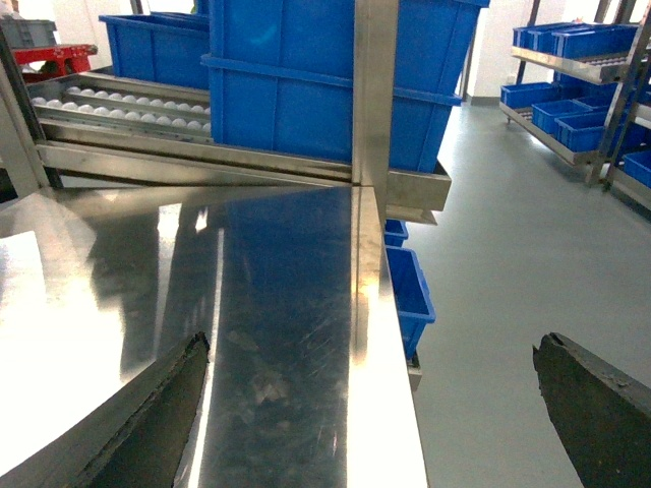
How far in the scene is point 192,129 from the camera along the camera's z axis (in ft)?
3.039

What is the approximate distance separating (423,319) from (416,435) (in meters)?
0.766

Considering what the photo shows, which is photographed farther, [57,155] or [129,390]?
[57,155]

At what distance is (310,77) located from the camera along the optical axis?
72.1 cm

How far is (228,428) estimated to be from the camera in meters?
0.309

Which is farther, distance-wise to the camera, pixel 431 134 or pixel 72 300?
pixel 431 134

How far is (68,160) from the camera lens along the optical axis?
0.734m

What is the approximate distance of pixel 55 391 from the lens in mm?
337

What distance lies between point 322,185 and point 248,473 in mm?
548

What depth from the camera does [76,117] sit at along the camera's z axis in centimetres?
89.1

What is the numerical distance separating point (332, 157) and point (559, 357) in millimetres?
748

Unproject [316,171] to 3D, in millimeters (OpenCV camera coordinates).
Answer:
(-32, -153, 771)

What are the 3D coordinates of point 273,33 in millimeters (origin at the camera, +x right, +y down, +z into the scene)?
(-106, -381, 700)

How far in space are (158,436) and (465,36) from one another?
0.766 m

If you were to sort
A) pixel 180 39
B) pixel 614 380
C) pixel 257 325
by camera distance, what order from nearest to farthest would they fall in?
pixel 614 380 → pixel 257 325 → pixel 180 39

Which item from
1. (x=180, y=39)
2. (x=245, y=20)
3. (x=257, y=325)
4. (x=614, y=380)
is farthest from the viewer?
(x=180, y=39)

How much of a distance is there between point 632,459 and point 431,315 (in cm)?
101.9

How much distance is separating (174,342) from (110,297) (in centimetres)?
11.9

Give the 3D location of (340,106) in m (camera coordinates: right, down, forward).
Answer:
(0.012, -0.271, 0.752)

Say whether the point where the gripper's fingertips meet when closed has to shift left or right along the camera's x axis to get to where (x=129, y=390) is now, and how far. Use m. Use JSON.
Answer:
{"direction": "left", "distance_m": 0.050}

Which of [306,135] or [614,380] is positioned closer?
[614,380]

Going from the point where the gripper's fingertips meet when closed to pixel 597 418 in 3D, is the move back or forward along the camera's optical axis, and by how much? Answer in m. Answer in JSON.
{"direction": "back", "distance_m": 0.025}

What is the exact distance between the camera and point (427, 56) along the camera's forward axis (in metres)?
0.704

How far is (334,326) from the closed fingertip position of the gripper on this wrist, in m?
0.315

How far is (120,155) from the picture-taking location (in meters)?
0.735

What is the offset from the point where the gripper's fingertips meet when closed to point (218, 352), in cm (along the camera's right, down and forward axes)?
(-11.8, 7.2, 27.7)

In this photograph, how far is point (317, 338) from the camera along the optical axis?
1.299 ft
